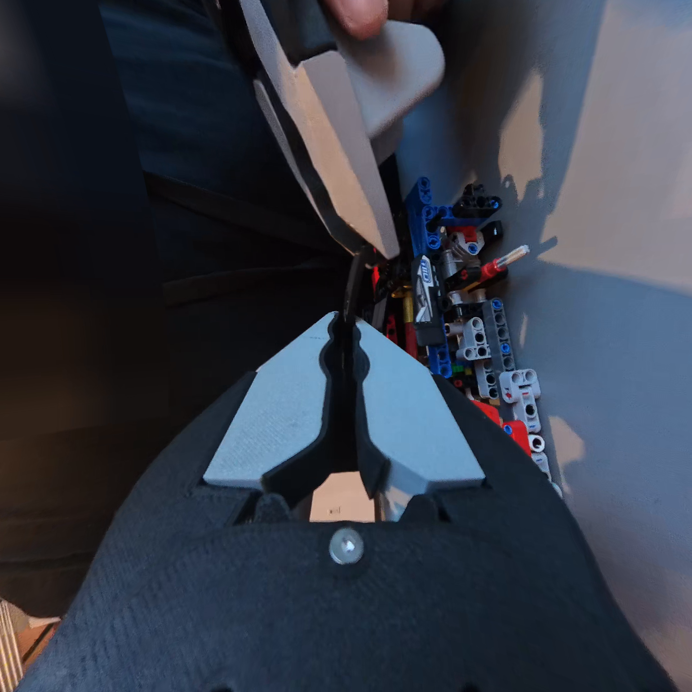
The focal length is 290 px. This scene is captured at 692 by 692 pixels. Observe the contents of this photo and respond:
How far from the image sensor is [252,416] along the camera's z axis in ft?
0.261

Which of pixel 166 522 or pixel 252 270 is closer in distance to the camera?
pixel 166 522

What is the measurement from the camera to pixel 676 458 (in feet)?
0.321

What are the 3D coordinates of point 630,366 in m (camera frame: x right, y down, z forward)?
(0.106, 0.007, 0.108)

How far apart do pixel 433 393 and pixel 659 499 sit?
0.315ft

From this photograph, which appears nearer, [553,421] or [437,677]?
[437,677]

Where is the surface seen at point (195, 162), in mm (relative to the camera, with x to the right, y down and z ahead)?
(-124, -152, 240)

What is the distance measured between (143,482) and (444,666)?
63 millimetres

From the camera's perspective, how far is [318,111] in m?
0.092

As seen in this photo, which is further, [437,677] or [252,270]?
[252,270]

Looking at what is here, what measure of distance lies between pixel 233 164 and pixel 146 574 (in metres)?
0.281

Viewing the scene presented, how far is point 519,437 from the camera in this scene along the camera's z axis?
0.143m

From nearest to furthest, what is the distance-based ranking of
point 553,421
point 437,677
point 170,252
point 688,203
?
point 437,677 → point 688,203 → point 553,421 → point 170,252

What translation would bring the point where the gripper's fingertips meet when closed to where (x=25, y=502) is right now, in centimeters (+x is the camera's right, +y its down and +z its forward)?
(-19.6, 11.0, 2.5)

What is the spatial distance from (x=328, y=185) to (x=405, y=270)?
7.4 cm

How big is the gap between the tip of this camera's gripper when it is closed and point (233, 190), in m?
0.175

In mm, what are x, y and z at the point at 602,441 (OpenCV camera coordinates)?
(106, 40, 121)

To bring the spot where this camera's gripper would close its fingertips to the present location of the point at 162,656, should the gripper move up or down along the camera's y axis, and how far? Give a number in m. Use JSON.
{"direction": "down", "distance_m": 0.055}

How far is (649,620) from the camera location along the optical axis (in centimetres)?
11.1

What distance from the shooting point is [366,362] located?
10.2 centimetres

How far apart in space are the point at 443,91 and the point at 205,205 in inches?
7.54

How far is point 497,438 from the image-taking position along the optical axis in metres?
0.074

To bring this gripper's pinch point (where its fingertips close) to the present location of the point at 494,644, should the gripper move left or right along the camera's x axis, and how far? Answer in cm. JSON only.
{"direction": "right", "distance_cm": 2.1}

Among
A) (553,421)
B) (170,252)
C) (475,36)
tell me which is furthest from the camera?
(170,252)

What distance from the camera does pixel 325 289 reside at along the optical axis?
25.4 centimetres

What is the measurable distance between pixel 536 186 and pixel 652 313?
76 mm

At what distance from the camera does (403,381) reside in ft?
0.304
